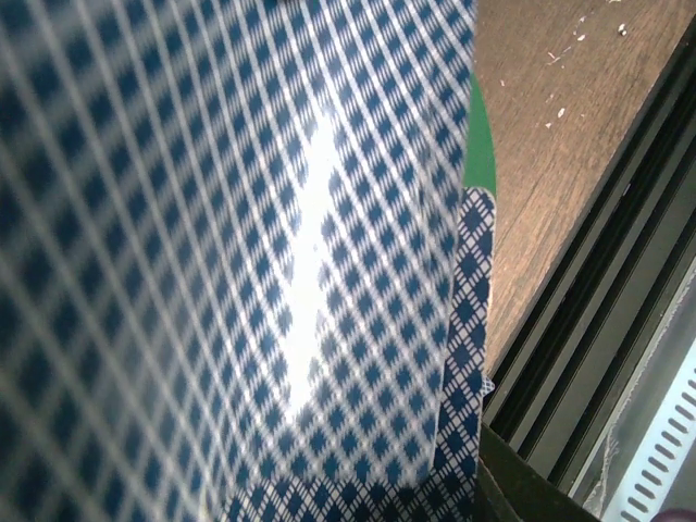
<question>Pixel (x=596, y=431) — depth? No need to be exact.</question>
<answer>31 cm</answer>
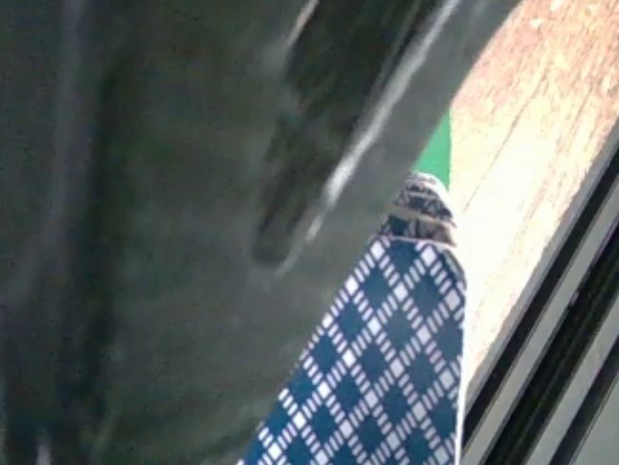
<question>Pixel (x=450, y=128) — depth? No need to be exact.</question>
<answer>34 cm</answer>
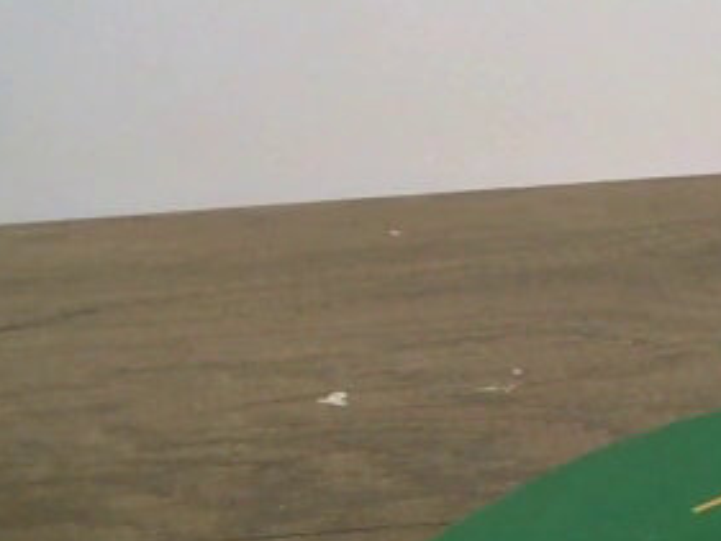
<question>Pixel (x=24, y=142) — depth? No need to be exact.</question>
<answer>49 cm</answer>
